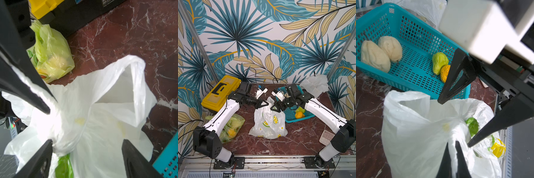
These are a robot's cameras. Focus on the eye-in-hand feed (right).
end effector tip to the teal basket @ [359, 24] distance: 35.4 cm
